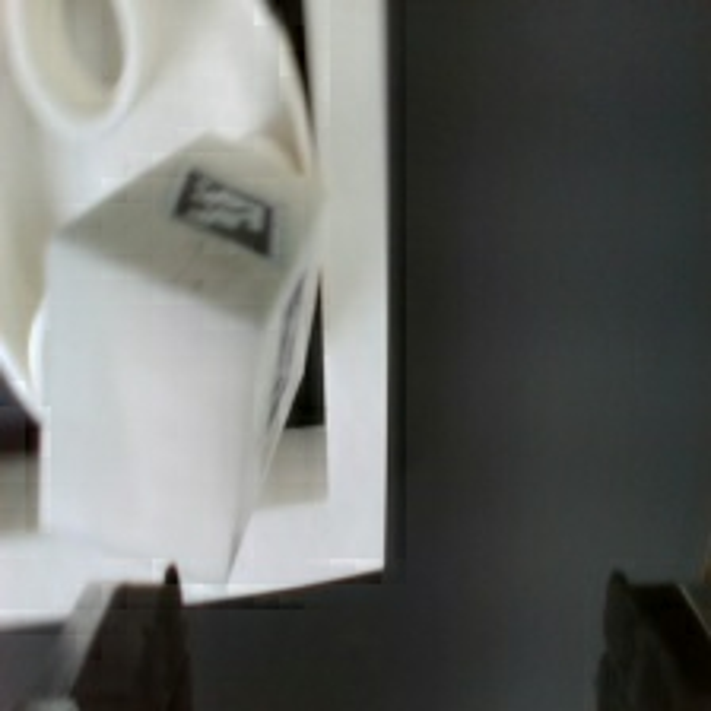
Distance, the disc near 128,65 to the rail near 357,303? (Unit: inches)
2.9 in

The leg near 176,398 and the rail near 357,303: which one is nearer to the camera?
The leg

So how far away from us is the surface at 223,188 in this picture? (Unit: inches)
4.5 in

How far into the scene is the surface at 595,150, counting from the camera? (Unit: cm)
18.5 cm

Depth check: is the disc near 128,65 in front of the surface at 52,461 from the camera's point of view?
No

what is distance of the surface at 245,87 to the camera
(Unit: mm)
155 mm

